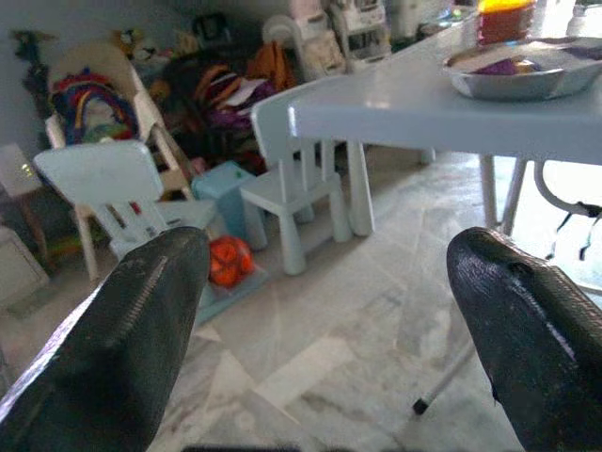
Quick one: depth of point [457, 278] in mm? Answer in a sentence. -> I'd estimate 96 mm.
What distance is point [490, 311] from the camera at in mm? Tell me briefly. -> Around 79 mm.
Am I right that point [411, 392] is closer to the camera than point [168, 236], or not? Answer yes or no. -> no
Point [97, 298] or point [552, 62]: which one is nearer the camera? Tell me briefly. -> Looks like point [97, 298].
